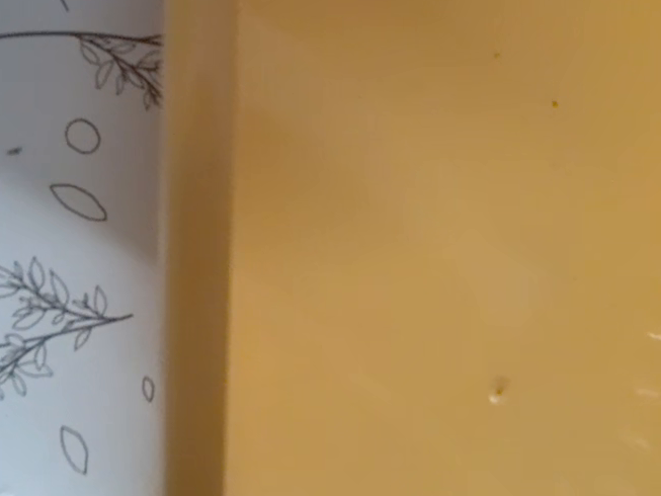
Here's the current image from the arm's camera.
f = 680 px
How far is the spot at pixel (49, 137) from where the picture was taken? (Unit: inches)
approx. 4.6 in
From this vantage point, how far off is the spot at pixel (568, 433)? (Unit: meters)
approx. 0.166 m
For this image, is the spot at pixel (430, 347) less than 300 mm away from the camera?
yes
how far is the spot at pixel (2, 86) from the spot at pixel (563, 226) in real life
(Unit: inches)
approx. 4.4 in
